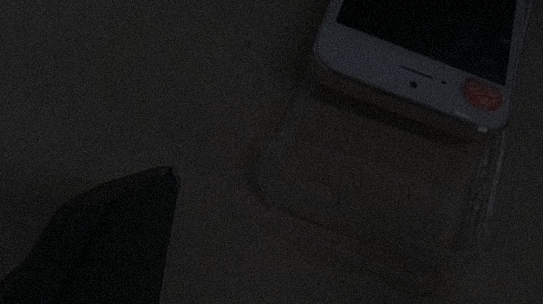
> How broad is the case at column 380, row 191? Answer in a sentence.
Edge to edge, the case at column 380, row 191 spans 6.1 cm.
